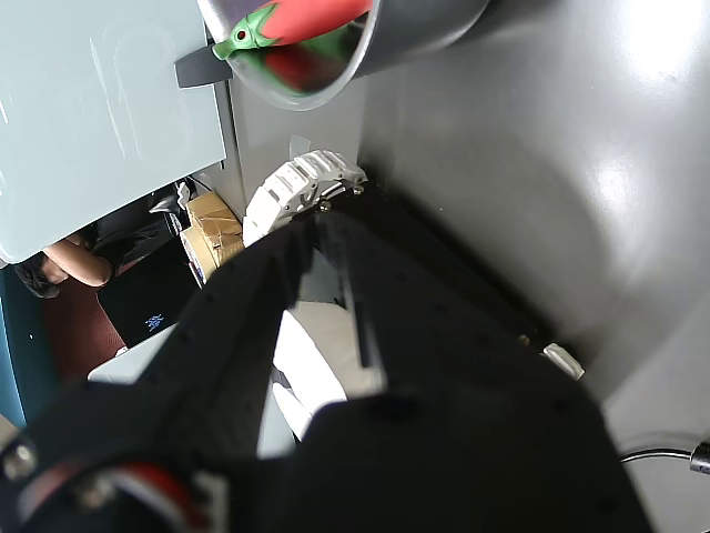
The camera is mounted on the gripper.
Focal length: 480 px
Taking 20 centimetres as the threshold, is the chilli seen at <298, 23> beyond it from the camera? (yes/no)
yes
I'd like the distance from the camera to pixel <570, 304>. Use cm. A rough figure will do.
That's 28 centimetres.
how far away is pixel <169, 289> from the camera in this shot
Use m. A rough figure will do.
About 1.15 metres from the camera.
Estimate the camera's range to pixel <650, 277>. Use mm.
I'd say 216 millimetres.
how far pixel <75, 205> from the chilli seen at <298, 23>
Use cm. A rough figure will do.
Straight line: 42 centimetres.
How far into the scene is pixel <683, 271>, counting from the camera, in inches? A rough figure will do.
Depth: 8 inches.
